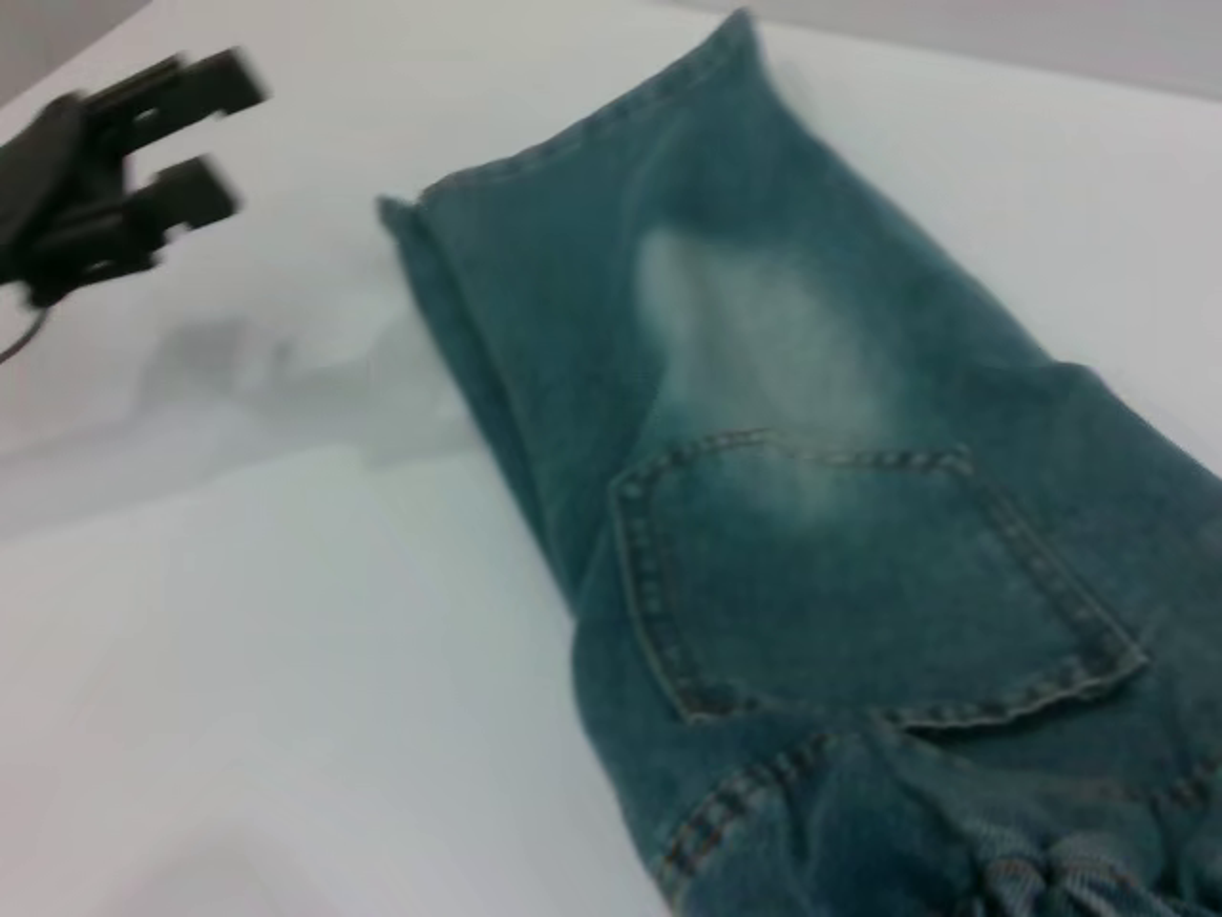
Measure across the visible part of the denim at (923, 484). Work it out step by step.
Physical size ≈ 18.2 cm
Endpoints: (576, 622), (1123, 405)
Apparent size = √((1123 − 576)² + (622 − 405)²) = 588 px
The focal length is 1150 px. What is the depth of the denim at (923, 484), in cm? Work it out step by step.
Depth = focal length × physical size / apparent size = 1150 × 18.2 / 588 = 35.6 cm
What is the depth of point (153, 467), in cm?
49.7
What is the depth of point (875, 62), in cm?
52.2
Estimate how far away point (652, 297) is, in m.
0.447
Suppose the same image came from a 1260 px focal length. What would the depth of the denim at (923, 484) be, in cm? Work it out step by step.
Depth = focal length × physical size / apparent size = 1260 × 18.2 / 588 = 39.0 cm
